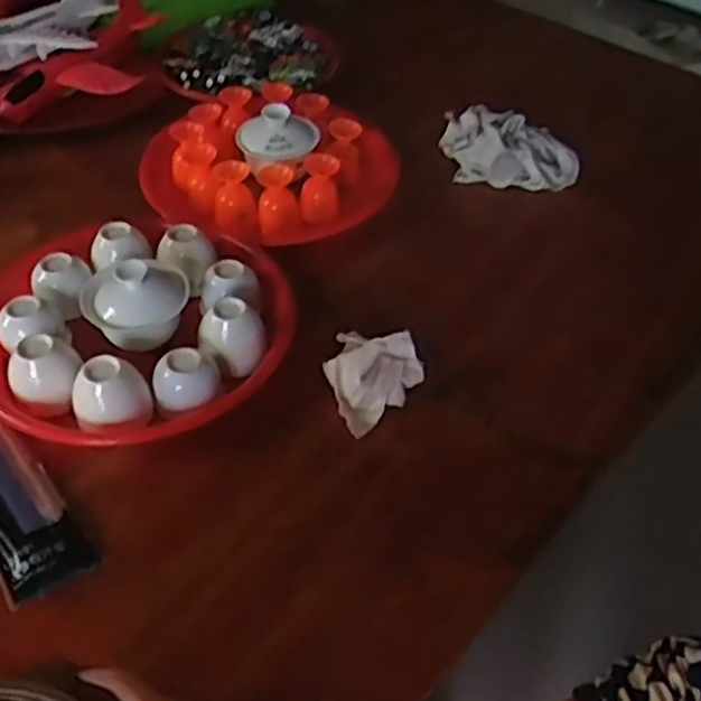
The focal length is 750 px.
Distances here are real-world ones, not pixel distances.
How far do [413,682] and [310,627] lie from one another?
74 mm

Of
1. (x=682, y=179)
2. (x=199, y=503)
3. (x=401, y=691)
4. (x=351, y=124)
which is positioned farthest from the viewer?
(x=682, y=179)

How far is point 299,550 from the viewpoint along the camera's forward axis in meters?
0.517

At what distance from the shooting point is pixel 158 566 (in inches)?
19.62

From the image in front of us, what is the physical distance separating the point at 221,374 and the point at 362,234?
0.209m

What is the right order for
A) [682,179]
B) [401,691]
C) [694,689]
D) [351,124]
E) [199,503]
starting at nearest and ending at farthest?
[694,689] → [401,691] → [199,503] → [351,124] → [682,179]

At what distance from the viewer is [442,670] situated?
18.56 inches

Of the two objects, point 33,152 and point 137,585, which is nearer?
point 137,585

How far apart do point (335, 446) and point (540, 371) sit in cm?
19.7

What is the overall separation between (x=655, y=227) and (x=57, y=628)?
788 millimetres

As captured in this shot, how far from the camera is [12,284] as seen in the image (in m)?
0.622

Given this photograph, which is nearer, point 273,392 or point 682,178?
point 273,392

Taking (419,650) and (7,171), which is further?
(7,171)

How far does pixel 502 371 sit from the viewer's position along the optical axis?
0.621m

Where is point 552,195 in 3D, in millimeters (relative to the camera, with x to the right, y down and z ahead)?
(216, -166, 804)

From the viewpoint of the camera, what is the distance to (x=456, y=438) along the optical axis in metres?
0.581

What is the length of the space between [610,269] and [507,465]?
0.480 metres

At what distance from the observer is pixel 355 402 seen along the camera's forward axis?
0.576m

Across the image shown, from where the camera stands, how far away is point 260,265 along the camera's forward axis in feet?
2.171

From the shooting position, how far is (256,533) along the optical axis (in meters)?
0.523

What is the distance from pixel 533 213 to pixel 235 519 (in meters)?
0.491

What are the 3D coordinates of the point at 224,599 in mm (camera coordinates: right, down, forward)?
(-83, 164, 496)

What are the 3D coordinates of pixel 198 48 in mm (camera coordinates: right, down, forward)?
(-183, -364, 905)
